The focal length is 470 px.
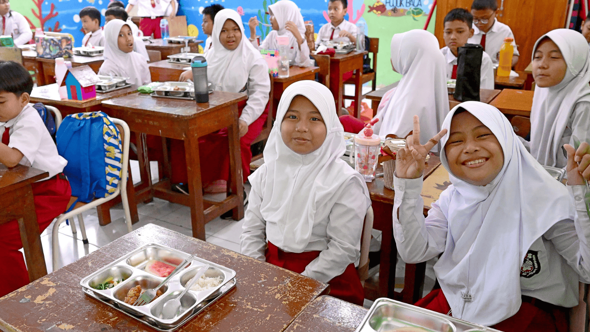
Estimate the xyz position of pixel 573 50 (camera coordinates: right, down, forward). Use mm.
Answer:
(1312, -544, 2272)

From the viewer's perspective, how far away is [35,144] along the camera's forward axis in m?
2.04

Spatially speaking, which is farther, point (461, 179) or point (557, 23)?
point (557, 23)

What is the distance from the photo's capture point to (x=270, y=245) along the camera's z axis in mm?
1738

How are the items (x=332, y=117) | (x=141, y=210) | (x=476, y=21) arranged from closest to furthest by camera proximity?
(x=332, y=117)
(x=141, y=210)
(x=476, y=21)

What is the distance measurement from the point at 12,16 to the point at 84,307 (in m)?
6.98

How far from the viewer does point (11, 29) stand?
6.62 m

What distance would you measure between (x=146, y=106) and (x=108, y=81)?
2.35ft

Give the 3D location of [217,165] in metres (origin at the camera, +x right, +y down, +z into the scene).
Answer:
(-0.58, 0.00, 3.48)

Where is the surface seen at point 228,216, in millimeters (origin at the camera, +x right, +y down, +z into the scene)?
(-478, 363, 3366)

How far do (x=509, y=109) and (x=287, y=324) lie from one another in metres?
2.35

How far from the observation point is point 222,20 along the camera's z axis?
355 cm

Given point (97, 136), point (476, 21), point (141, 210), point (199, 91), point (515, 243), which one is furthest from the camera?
point (476, 21)

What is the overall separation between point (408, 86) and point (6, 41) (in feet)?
16.3

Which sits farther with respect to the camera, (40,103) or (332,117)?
(40,103)

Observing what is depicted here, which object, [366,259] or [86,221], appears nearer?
[366,259]

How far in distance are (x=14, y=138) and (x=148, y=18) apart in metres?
6.88

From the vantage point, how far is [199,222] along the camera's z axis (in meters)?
2.92

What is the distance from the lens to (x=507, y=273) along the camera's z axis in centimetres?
127

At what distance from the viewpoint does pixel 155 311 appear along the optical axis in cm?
110

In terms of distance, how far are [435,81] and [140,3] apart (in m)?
7.27

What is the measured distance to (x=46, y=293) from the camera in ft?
3.87

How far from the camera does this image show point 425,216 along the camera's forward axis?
175 cm
